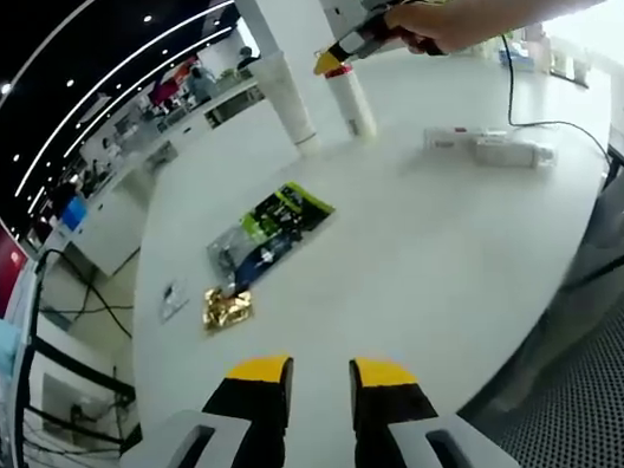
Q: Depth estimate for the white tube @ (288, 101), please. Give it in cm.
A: about 33.6 centimeters
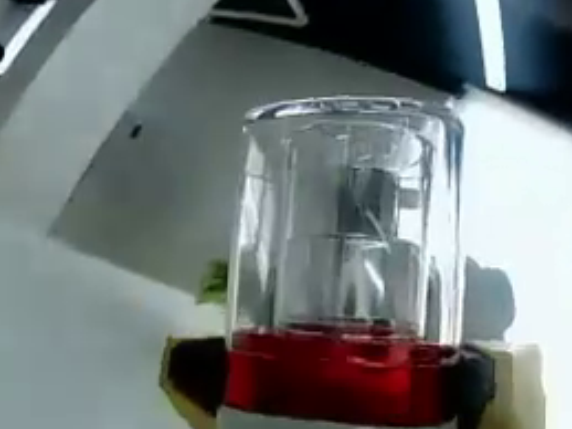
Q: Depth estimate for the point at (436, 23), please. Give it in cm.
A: about 264.6 centimeters
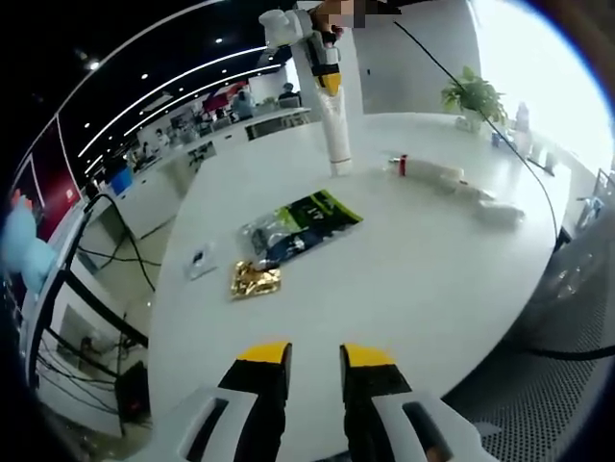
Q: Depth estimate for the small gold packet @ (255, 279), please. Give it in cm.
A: about 23.5 centimeters
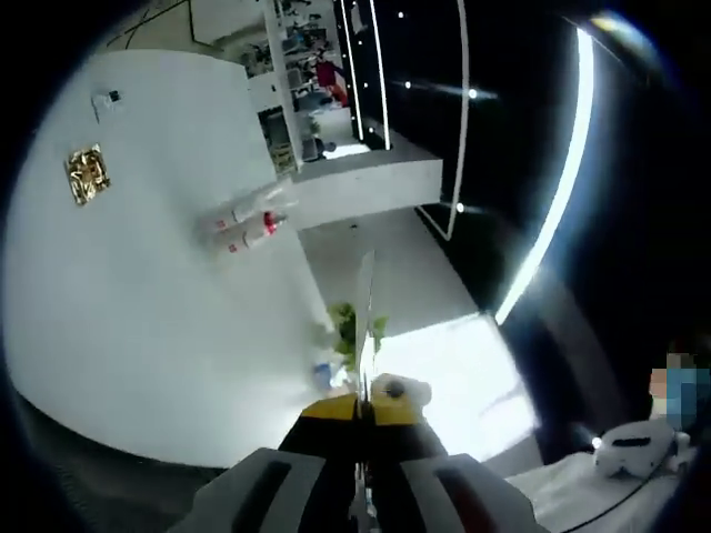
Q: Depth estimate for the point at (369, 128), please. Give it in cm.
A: about 486.7 centimeters
